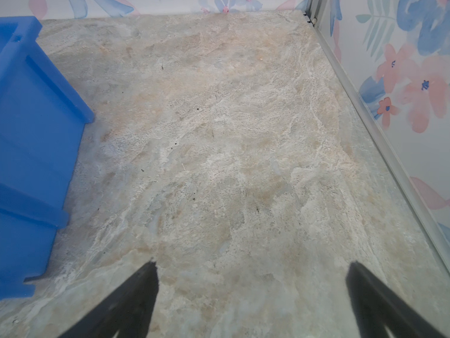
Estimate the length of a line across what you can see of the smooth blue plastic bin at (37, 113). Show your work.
Physical size ≈ 23.9 cm
Edges: (38, 20), (38, 275)
Size in pixels = 275 - 20 = 255 px
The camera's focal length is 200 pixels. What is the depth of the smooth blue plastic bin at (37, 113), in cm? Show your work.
Distance from the camera = focal length × physical size / size in pixels = 200 × 23.9 / 255 = 18.7 cm
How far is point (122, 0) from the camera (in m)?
0.419
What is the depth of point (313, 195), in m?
0.256
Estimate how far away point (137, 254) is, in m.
0.213
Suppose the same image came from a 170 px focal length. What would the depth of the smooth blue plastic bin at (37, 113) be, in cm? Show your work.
Distance from the camera = focal length × physical size / size in pixels = 170 × 23.9 / 255 = 15.9 cm
